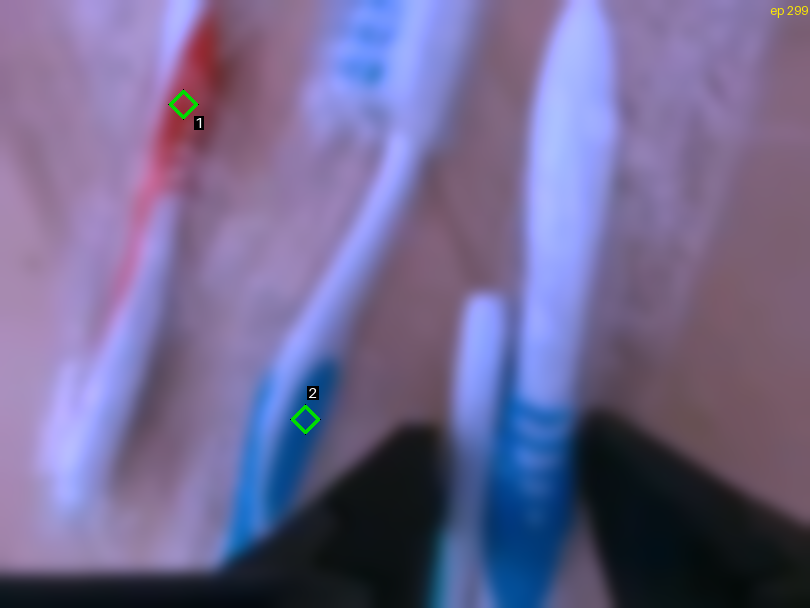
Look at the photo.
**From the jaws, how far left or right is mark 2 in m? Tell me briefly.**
About 0.033 m left, I think.

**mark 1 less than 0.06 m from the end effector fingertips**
No.

